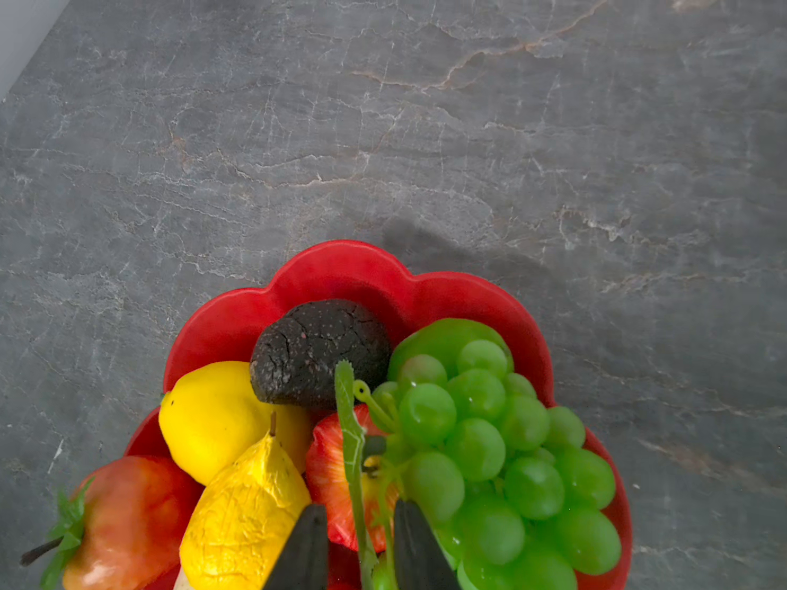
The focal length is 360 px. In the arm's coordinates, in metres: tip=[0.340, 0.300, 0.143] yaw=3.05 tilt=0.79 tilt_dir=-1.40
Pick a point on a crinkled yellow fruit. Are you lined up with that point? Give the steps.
Crinkled yellow fruit: at (246, 523)
Spot straight below the gripper: (373, 499)
Error right in the picture ≈ -0.050 m
Error up in the picture ≈ -0.011 m
Picture right, in the arm's axes = (cos(yaw), sin(yaw)) = (cos(3.05), sin(3.05)) = (-0.996, 0.091)
Picture up, in the arm's axes = (-sin(yaw), cos(yaw)) = (-0.091, -0.996)
Move = error right × picture right + error up × picture up = -0.050 × (-0.996, 0.091) + (-0.011) × (-0.091, -0.996) = (0.051, 0.006) m
Target = tip + move = (0.340, 0.300) + (0.051, 0.006) = (0.391, 0.306) m
Distance to move = √(0.051² + 0.006²) = 0.051 m
Lined up (within 0.02 m)? 0.051 ≥ 0.02, so no
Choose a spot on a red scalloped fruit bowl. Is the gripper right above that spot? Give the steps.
Red scalloped fruit bowl: at (344, 264)
Spot straight below the gripper: (373, 499)
Error right in the picture ≈ -0.026 m
Error up in the picture ≈ 0.108 m
Picture right, in the arm's axes = (cos(yaw), sin(yaw)) = (cos(3.05), sin(3.05)) = (-0.996, 0.091)
Picture up, in the arm's axes = (-sin(yaw), cos(yaw)) = (-0.091, -0.996)
Move = error right × picture right + error up × picture up = -0.026 × (-0.996, 0.091) + 0.108 × (-0.091, -0.996) = (0.016, -0.110) m
Target = tip + move = (0.340, 0.300) + (0.016, -0.110) = (0.356, 0.190) m
Distance to move = √(0.016² + (-0.110)²) = 0.111 m
Lined up (within 0.02 m)? 0.111 ≥ 0.02, so no
